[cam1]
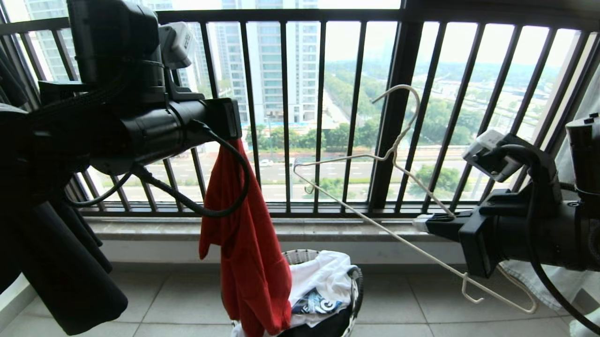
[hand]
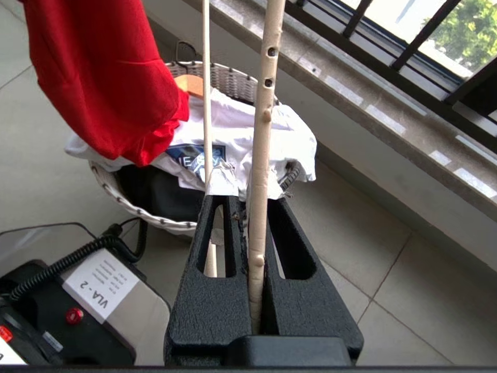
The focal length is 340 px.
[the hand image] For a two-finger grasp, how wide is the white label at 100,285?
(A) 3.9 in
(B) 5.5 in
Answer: (A)
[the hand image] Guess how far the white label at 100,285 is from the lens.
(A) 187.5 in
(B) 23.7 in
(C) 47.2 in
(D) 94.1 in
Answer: (B)
